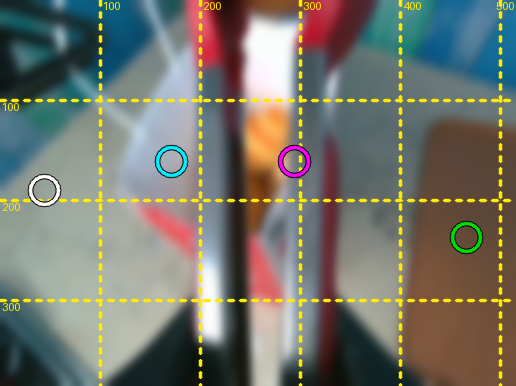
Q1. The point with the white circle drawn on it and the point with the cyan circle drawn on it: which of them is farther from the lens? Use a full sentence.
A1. Given the point with the white circle drawn on it and the point with the cyan circle drawn on it, the farther one from the lens is the point with the white circle drawn on it.

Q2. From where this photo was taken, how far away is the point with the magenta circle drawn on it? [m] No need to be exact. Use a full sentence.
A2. The point with the magenta circle drawn on it is at a depth of 0.07 m.

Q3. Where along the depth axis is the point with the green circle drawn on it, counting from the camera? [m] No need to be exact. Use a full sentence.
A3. The point with the green circle drawn on it lies at roughly 0.43 m from the camera.

